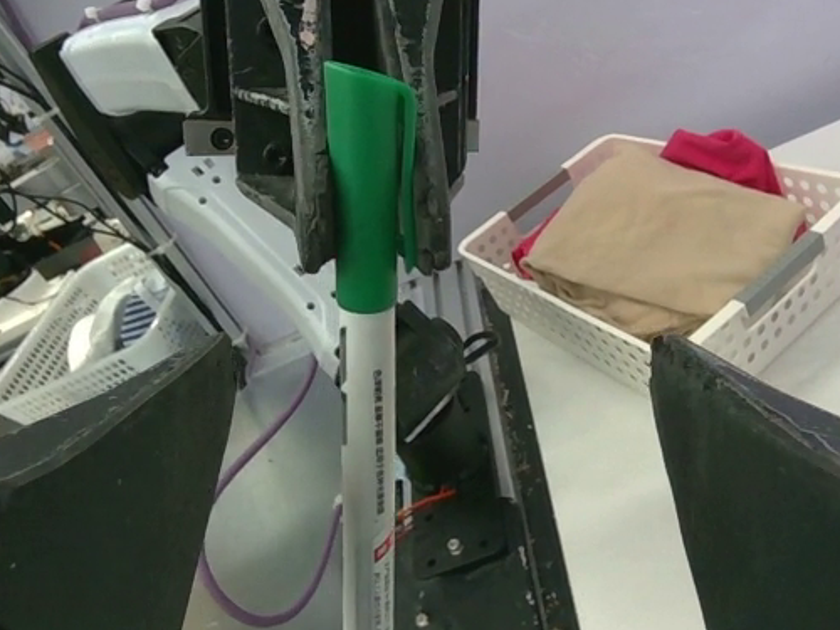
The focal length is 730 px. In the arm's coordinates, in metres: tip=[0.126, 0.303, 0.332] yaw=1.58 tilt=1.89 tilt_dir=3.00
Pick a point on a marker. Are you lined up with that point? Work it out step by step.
Marker: at (367, 283)
Where the gripper would land if lowered vertically: (440, 347)
Error right in the image ≈ 0.000 m
Error up in the image ≈ -0.016 m, after correcting for the viewing angle (in raw pixels, the point is above the landing spot)
Image right, in the arm's axes = (cos(yaw), sin(yaw)) = (cos(1.58), sin(1.58)) = (-0.009, 1.000)
Image up, in the arm's axes = (-sin(yaw), cos(yaw)) = (-1.000, -0.009)
Move = error right × image right + error up × image up = 0.000 × (-0.009, 1.000) + (-0.016) × (-1.000, -0.009) = (0.016, 0.000) m
Target = tip + move = (0.126, 0.303) + (0.016, 0.000) = (0.142, 0.303) m
Distance to move = √(0.016² + 0.000²) = 0.016 m
Lined up (within 0.02 m)? 0.016 < 0.02, so yes
